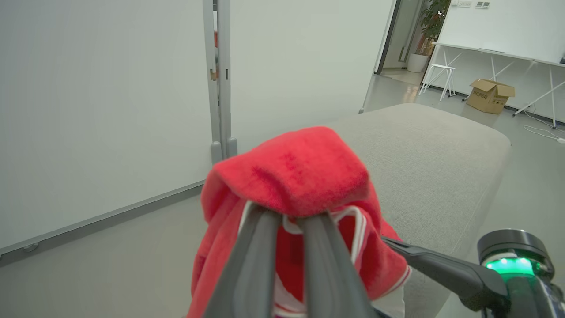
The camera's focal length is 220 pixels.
(1) Which of the point at 80,244 and the point at 428,177 is the camera farther from?
Solution: The point at 80,244 lies farther out.
(2) How far back from the lens is the point at 129,20?
Solution: Maybe 0.508 m.
(3) does the camera sit more than 1 m from the point at 473,151
(yes/no)
Solution: No.
